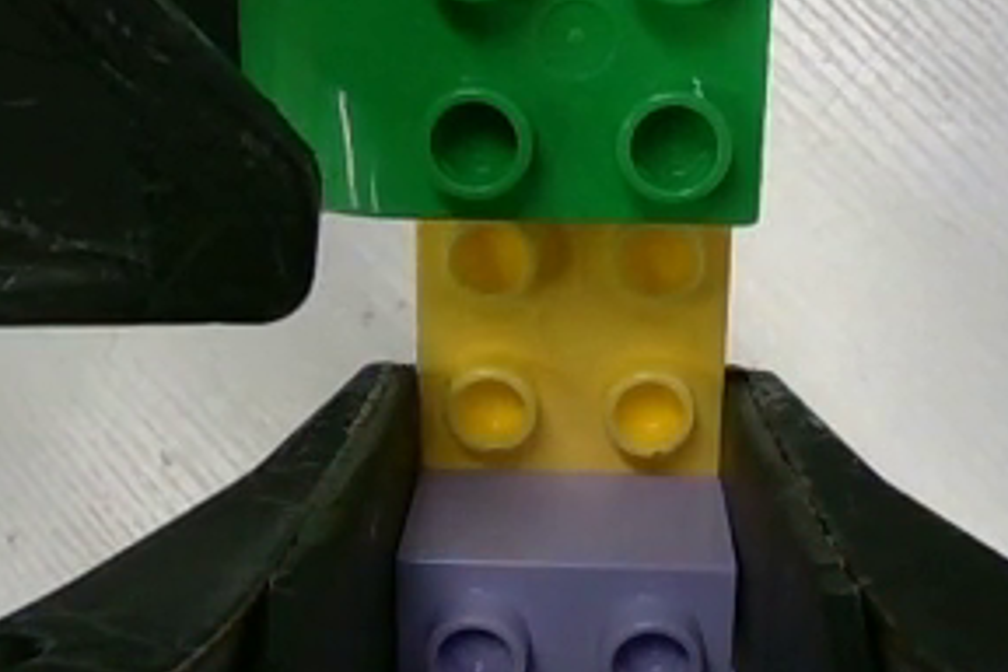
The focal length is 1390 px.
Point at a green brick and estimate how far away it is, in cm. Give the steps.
Pixel: (502, 26)
Edges: (243, 29), (768, 29)
Size in the image = 768 - 243 = 525 px
Real size ≈ 4.4 cm
Depth = focal length × real size / size in the image = 1390 × 4.4 / 525 = 11.6 cm
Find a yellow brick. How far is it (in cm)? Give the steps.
Pixel: (572, 341)
Edges: (423, 343), (724, 349)
Size in the image = √((724 - 423)² + (349 - 343)²) = 301 px
Real size ≈ 3.0 cm
Depth = focal length × real size / size in the image = 1390 × 3.0 / 301 = 13.9 cm
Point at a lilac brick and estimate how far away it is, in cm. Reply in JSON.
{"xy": [565, 596], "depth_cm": 12.3}
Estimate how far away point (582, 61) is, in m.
0.114
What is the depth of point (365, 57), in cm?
11.6
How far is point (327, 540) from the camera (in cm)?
9.7
